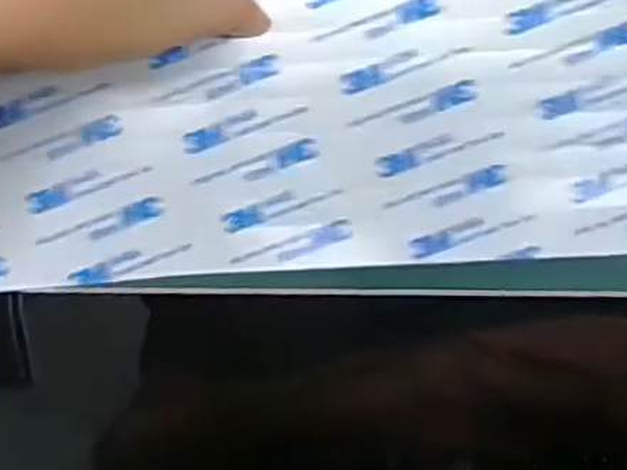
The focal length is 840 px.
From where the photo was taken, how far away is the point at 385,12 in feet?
0.81

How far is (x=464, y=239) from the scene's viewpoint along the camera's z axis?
0.26 meters

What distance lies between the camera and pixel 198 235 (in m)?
0.26

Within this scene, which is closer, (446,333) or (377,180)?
(377,180)

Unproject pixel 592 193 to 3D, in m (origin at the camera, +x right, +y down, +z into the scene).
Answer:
(0.085, -0.013, 0.252)

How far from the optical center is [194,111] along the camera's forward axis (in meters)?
0.26

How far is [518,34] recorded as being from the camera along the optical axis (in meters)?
0.24

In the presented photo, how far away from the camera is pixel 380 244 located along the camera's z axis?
26.0cm

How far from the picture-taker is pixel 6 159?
255 mm

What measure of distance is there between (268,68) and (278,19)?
1.5 cm

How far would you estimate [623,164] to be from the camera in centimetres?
25.1

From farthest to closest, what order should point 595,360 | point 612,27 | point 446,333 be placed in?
point 595,360, point 446,333, point 612,27

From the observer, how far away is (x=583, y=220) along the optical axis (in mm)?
254

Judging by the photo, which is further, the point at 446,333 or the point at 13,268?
the point at 446,333

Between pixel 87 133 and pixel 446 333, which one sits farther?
pixel 446 333

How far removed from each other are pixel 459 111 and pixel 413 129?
0.048 feet

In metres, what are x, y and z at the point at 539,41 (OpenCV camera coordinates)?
(0.067, -0.057, 0.245)

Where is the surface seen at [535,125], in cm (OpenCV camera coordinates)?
(6.7, -3.3, 25.1)

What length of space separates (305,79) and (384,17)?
30mm

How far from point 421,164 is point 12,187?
124 millimetres

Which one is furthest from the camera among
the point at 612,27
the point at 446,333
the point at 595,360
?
the point at 595,360

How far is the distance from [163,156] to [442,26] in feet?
0.30

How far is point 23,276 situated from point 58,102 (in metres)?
0.06
